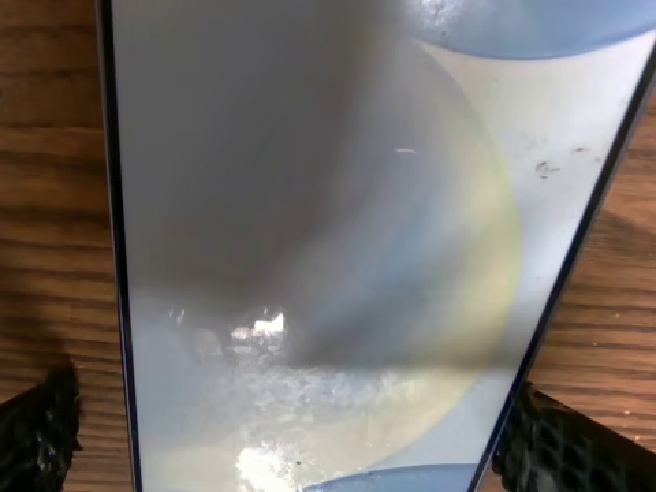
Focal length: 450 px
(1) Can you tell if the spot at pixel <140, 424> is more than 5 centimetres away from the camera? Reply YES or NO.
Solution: YES
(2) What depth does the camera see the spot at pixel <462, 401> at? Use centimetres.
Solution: Estimated at 9.6 centimetres.
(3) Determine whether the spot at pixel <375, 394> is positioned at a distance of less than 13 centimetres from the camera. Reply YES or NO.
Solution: YES
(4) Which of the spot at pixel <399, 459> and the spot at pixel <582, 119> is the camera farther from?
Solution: My answer is the spot at pixel <399, 459>.
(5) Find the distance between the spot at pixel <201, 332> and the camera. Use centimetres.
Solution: 8.4 centimetres from the camera.
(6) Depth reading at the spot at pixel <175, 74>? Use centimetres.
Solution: The spot at pixel <175, 74> sits about 6.5 centimetres away.
